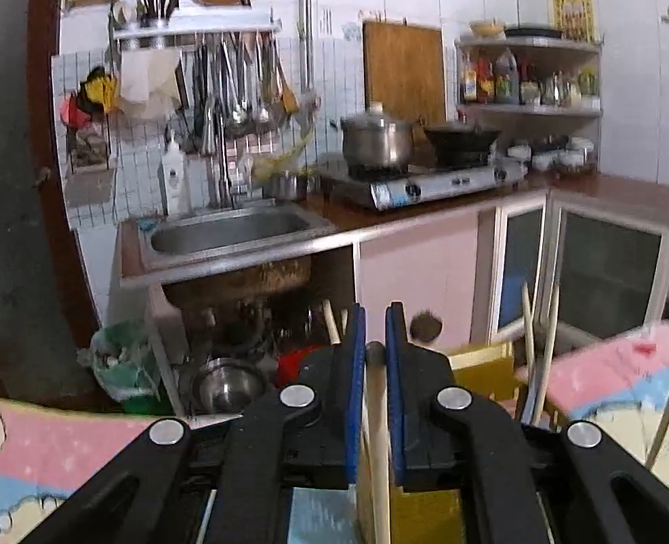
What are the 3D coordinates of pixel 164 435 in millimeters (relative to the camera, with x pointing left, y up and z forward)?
(33, -32, 72)

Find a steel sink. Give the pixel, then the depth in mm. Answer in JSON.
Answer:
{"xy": [232, 230], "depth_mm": 1187}

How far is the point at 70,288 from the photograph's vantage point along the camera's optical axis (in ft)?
4.310

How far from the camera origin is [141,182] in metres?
1.327

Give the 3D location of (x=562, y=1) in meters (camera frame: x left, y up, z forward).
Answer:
(-1.182, 1.392, 1.613)

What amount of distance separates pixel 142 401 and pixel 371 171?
1035 mm

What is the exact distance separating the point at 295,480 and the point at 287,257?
1070 mm

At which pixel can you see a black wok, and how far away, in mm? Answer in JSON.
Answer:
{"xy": [463, 142], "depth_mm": 1442}

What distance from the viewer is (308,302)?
1.468 metres

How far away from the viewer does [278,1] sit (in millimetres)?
1322

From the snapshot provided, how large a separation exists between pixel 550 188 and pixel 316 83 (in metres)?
1.027

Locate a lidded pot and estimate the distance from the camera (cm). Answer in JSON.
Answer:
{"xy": [378, 138], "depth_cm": 127.7}

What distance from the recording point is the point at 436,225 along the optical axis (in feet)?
4.329

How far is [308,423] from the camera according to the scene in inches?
3.18

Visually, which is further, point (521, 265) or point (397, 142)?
point (521, 265)

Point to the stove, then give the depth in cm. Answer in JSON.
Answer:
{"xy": [429, 182], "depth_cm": 128.6}

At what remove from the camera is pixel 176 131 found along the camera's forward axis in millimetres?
1298

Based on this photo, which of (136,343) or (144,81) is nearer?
(144,81)

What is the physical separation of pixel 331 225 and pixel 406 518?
982 millimetres

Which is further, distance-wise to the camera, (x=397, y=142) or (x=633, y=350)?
(x=397, y=142)

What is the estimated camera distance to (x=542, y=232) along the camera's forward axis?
1555 mm
